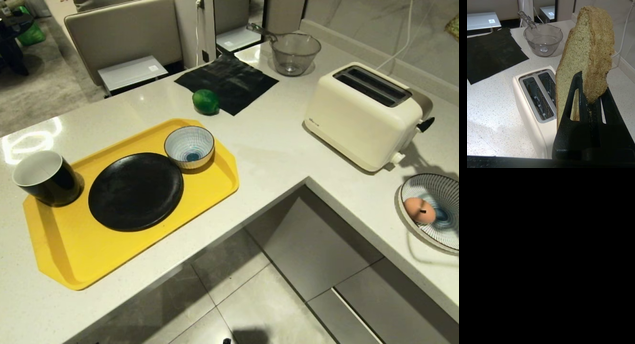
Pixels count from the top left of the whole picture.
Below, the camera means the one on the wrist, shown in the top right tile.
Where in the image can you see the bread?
(586, 58)

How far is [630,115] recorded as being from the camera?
1.725 feet

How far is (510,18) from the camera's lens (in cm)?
208.4

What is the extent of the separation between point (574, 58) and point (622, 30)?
24.03 inches

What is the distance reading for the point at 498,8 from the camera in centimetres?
192.8

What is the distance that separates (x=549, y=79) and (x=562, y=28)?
1.869ft

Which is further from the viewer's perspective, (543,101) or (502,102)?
(502,102)

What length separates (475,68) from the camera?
25.40 inches

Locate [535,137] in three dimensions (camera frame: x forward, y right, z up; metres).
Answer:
(0.328, -0.033, -0.113)

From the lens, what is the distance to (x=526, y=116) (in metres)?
0.35

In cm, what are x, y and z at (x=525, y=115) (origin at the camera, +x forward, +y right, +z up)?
(35.7, -5.7, -7.1)

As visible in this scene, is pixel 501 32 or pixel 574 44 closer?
pixel 574 44

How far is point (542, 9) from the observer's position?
2.13 metres

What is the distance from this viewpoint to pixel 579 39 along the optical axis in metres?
0.11

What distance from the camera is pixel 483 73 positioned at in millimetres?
629

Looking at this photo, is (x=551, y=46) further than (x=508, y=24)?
No

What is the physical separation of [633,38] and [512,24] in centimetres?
188.6

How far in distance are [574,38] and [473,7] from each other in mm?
2061
